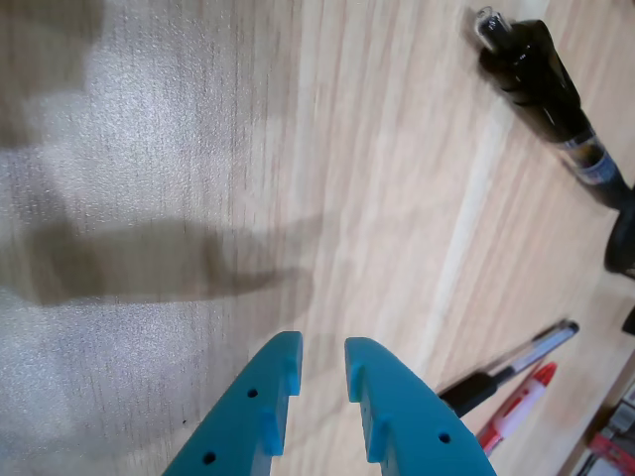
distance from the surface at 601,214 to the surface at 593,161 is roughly 0.111 m
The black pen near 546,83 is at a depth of 0.173 m.
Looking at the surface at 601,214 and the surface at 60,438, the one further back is the surface at 601,214.
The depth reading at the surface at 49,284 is 0.112 m.
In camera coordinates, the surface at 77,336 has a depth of 0.122 m.
